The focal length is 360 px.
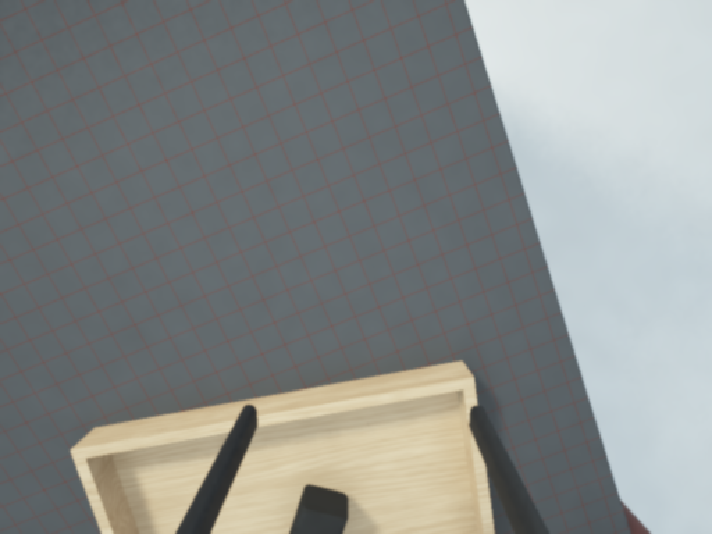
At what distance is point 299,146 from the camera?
0.21 metres

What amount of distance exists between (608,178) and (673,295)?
0.46 meters

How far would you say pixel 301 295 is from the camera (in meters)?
0.22

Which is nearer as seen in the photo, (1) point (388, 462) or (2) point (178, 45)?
(2) point (178, 45)

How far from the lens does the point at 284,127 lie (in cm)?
20.5

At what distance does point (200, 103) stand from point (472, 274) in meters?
0.19

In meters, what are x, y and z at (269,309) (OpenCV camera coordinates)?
(-0.054, 0.026, 0.225)

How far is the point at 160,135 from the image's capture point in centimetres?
20.5

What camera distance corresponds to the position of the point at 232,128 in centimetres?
20.5

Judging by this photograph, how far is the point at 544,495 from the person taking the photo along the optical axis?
255 millimetres

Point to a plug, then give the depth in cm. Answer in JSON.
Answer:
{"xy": [320, 512], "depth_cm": 22.5}

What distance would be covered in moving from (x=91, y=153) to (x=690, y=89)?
1512mm

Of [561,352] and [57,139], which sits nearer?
[57,139]

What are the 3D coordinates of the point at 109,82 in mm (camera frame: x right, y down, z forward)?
(-136, -102, 199)

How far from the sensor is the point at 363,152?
0.686 feet

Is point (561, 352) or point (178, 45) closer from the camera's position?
point (178, 45)

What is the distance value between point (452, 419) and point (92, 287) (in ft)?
0.80

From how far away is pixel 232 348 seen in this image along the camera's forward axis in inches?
9.03
